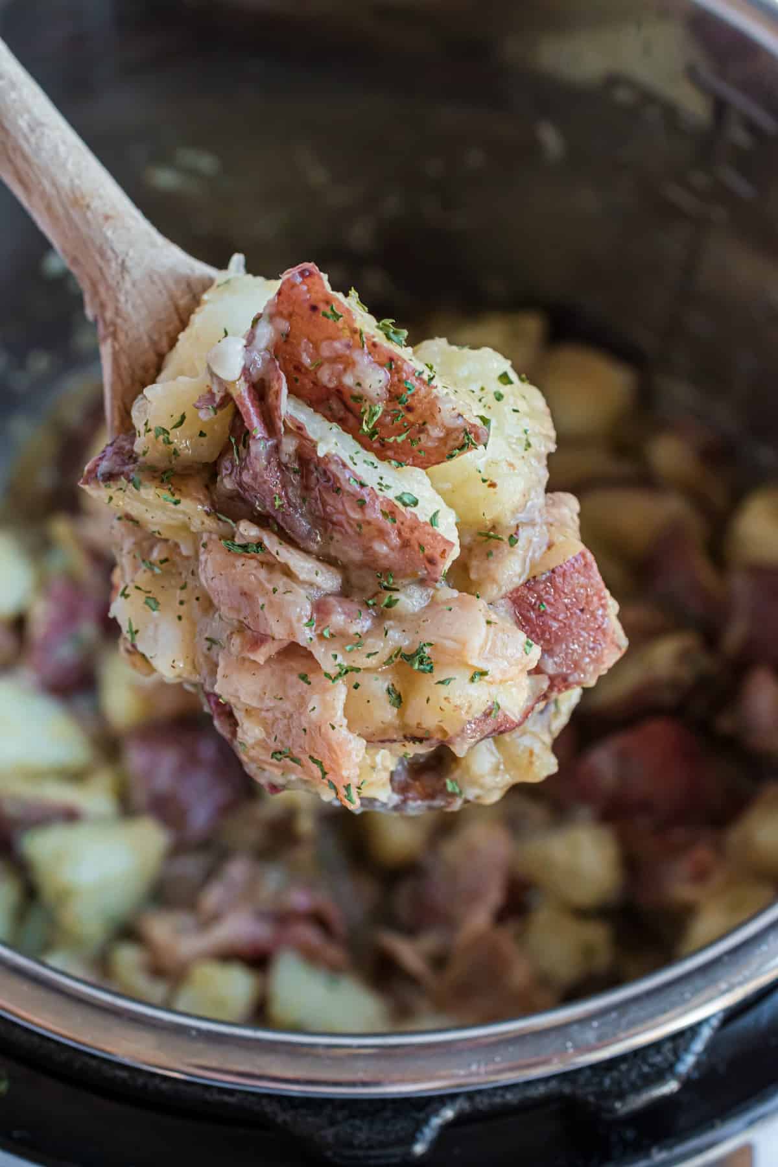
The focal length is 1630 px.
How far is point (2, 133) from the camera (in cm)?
29.2
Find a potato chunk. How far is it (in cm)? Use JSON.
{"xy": [364, 373], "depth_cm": 24.9}
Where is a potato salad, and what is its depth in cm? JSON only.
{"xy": [353, 550], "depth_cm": 25.9}
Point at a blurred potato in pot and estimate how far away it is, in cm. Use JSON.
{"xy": [93, 873], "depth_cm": 42.2}
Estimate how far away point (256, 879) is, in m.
0.446
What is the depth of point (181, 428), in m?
0.265
